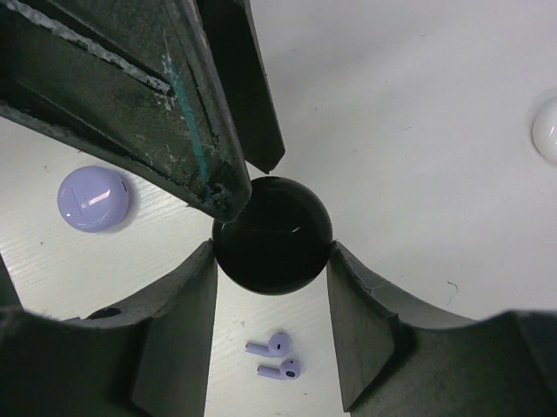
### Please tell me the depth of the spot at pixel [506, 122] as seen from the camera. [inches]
~10.0 in.

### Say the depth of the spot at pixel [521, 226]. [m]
~0.251 m.

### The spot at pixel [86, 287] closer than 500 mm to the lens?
Yes.

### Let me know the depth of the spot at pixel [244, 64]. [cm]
~13.6 cm.

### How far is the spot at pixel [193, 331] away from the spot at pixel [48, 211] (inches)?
~9.0 in.

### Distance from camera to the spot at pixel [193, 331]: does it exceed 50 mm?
Yes.

